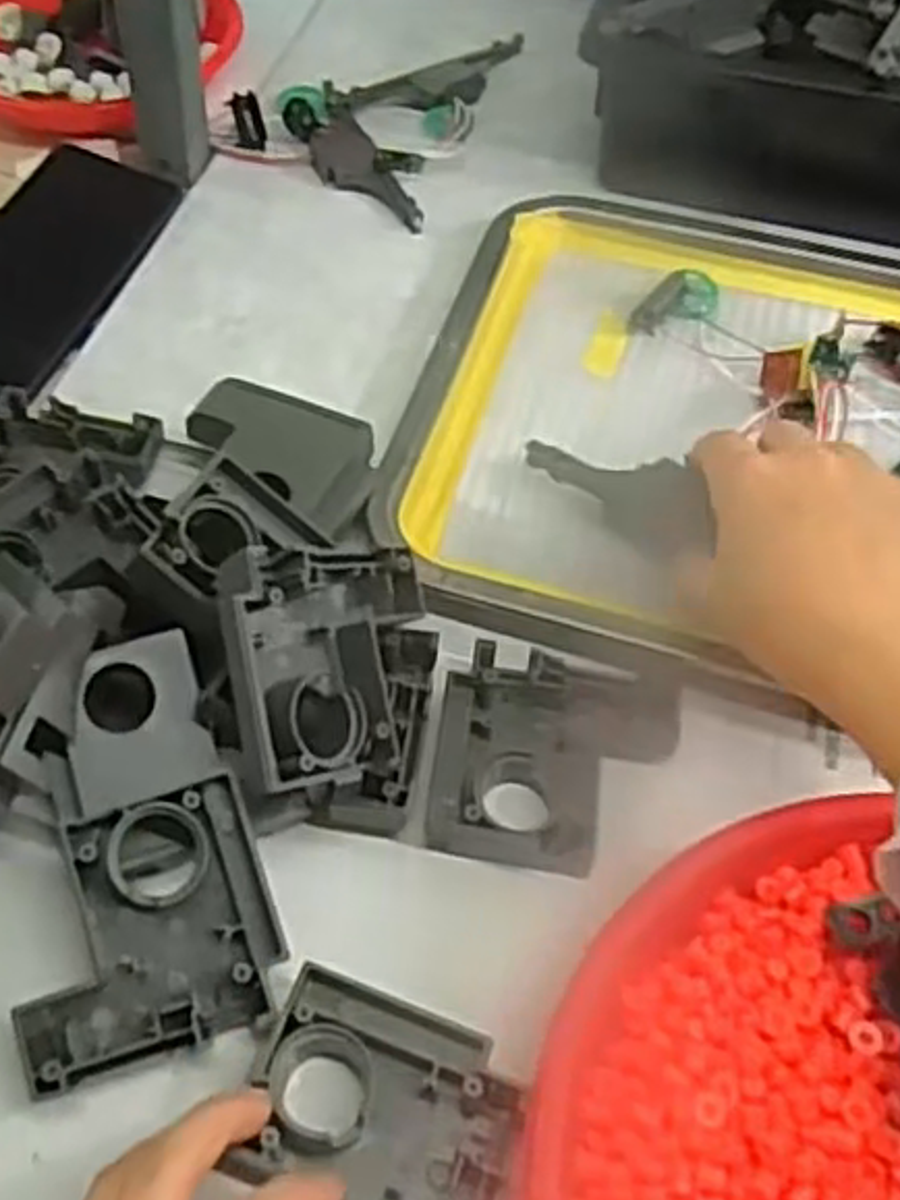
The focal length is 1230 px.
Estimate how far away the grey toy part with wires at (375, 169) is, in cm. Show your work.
Opposite edges: (519, 34), (410, 232)
True size ≈ 12.9 cm
Size in pixels = √((519 − 410)² + (232 − 34)²) = 226 px
Depth = focal length × true size ÷ size in pixels = 1230 × 12.9 ÷ 226 = 70.2 cm
